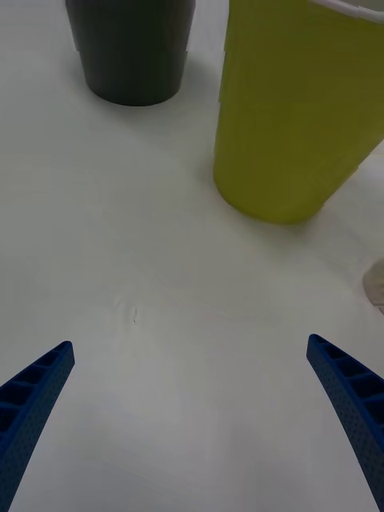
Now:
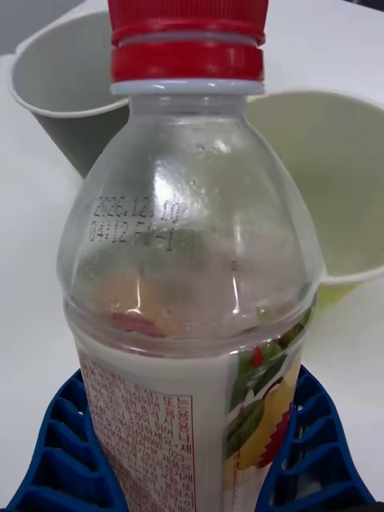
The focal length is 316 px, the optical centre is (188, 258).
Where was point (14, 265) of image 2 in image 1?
out of view
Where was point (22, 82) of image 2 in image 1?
out of view
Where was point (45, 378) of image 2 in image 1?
out of view
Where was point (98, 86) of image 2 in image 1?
out of view
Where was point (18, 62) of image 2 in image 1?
out of view
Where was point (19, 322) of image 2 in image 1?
out of view
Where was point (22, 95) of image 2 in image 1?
out of view
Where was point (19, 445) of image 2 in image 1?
out of view
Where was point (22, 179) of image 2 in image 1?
out of view
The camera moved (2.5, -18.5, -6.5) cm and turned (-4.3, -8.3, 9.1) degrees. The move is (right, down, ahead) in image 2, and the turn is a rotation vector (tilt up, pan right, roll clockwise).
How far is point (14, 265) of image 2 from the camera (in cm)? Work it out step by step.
In image 1: out of view, so can't triangulate
Depth ~ 50.9 cm
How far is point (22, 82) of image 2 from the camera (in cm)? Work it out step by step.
In image 1: out of view, so can't triangulate
Depth ~ 38.7 cm
